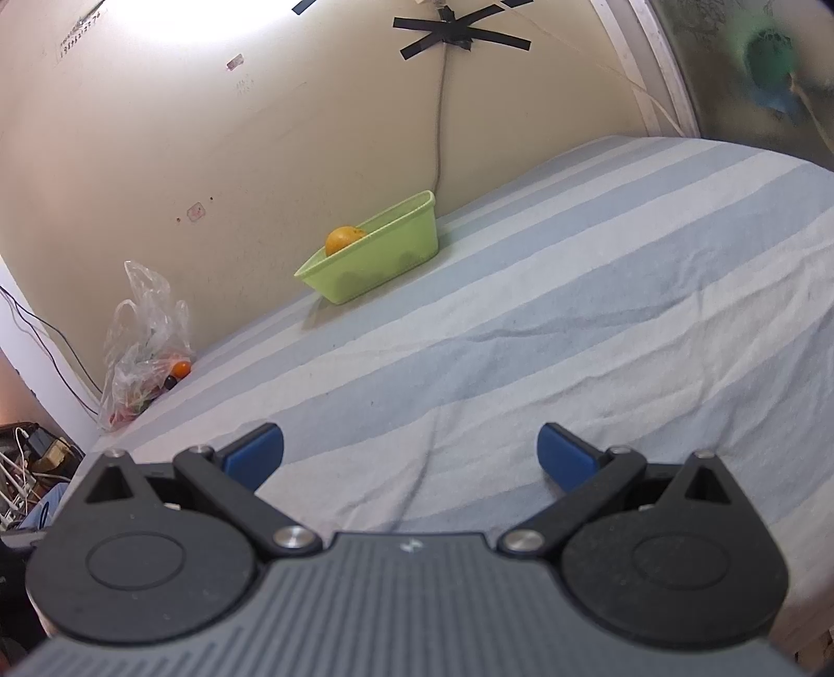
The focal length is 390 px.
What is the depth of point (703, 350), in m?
0.136
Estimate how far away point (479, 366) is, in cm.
21.4
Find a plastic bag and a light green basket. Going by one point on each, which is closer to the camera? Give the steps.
Plastic bag: at (146, 339), depth: about 57.7 cm
Light green basket: at (401, 240), depth: about 38.3 cm
Comparison: 38.3 < 57.7
Closer to the camera: light green basket
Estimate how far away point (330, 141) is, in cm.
52.9
